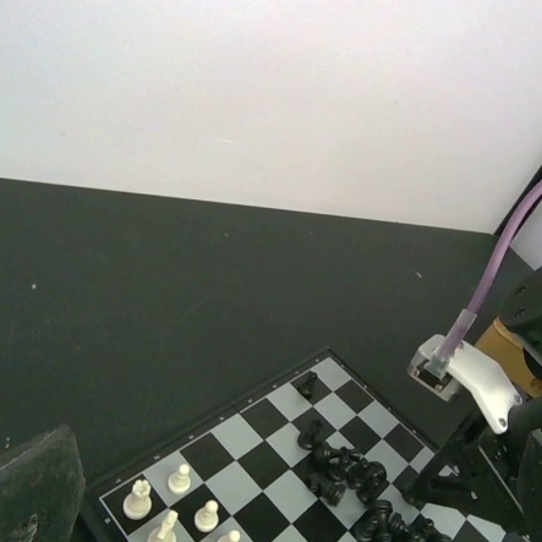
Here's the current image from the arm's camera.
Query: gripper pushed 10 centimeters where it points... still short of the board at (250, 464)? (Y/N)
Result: Y.
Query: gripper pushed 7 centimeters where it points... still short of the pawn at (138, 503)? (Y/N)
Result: Y.
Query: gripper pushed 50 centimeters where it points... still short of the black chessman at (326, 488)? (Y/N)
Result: N.
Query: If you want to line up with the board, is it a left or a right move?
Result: Left.
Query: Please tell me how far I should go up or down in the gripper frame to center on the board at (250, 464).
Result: Down: 20.9 centimeters.
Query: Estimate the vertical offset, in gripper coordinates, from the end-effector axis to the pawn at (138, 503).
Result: Down: 18.6 centimeters.
